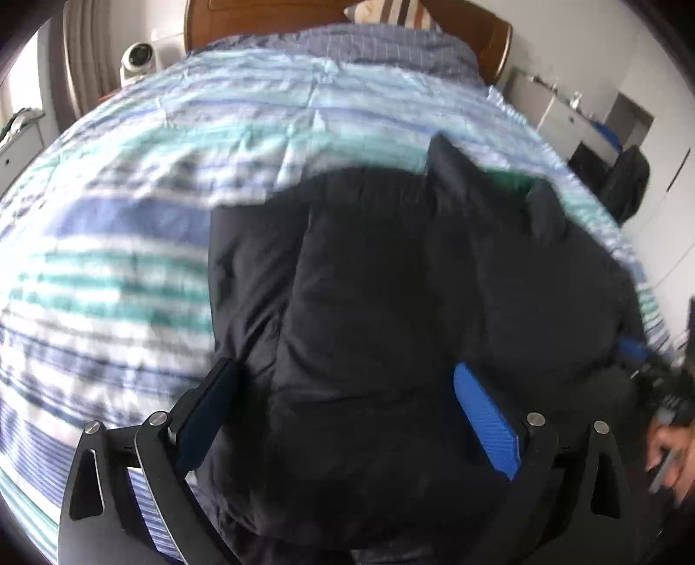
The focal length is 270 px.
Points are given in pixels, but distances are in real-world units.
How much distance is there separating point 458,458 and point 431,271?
0.355ft

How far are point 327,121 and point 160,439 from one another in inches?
15.74

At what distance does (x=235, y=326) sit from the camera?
13.0cm

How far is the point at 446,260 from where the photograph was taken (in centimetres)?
16.8

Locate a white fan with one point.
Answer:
[137,59]

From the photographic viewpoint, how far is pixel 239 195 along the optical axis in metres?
0.201

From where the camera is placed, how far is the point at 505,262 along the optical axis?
180 millimetres

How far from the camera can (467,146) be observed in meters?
0.396

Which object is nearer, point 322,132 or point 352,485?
point 352,485

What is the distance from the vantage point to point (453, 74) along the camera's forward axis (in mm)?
823

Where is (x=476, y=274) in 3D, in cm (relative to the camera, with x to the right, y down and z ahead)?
(9.0, -0.8, 16.9)

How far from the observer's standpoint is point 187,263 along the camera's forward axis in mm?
157

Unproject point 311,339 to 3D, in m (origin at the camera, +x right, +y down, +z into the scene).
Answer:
(-0.016, 0.025, 0.123)

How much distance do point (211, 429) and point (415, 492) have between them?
88mm

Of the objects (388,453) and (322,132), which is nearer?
(388,453)

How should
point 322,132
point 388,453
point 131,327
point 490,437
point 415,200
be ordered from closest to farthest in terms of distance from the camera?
point 490,437 < point 388,453 < point 131,327 < point 415,200 < point 322,132

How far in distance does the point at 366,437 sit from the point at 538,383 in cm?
11.2

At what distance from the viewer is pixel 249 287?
13.5 centimetres
